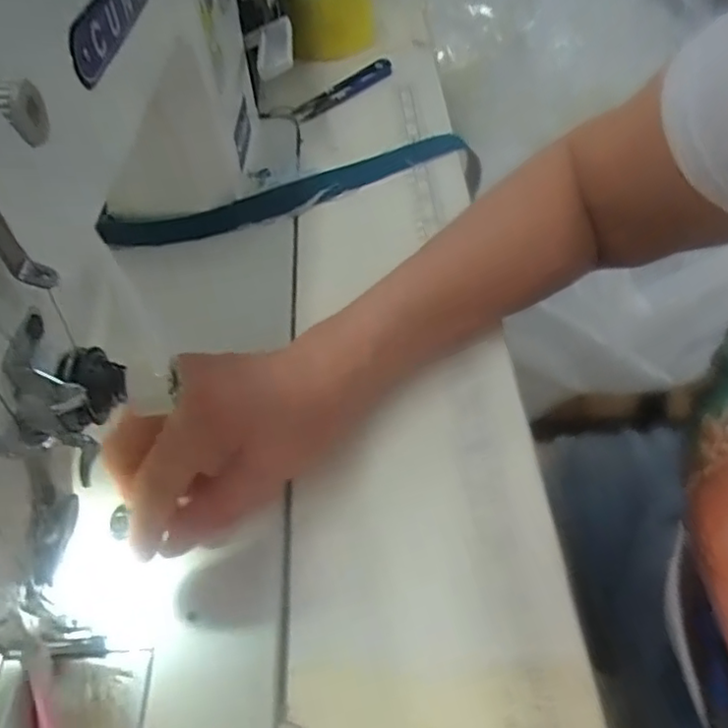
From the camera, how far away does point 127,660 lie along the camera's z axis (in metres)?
0.261

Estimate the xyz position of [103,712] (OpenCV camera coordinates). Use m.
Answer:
(-0.103, 0.138, 0.248)

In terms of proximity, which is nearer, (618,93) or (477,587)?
(477,587)

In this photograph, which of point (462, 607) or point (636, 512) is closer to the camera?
point (462, 607)

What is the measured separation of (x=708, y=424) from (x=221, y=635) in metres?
0.211

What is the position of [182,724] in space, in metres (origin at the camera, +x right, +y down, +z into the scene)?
(-0.071, 0.140, 0.245)

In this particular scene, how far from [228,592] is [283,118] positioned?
405mm

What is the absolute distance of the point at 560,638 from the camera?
257 mm

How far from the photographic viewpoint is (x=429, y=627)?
265 millimetres

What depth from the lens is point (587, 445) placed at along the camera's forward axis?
52.1 centimetres

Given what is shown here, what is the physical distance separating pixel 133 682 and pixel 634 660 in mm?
278

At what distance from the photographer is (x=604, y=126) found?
336 mm

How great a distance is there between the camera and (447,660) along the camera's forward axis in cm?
25.6

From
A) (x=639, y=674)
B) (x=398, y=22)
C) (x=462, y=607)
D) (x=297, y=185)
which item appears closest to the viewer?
(x=462, y=607)

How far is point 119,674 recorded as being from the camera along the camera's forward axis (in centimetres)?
25.8

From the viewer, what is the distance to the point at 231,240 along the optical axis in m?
0.437

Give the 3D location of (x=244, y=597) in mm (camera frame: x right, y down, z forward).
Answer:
(-51, 101, 271)

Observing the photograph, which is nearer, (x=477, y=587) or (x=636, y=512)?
(x=477, y=587)

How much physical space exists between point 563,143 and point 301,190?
0.180m

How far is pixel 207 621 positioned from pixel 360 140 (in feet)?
1.250

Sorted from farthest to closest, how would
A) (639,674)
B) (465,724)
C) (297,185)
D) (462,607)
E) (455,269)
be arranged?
(297,185)
(639,674)
(455,269)
(462,607)
(465,724)

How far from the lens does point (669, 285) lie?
47.3 cm

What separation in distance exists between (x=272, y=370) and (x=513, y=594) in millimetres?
142
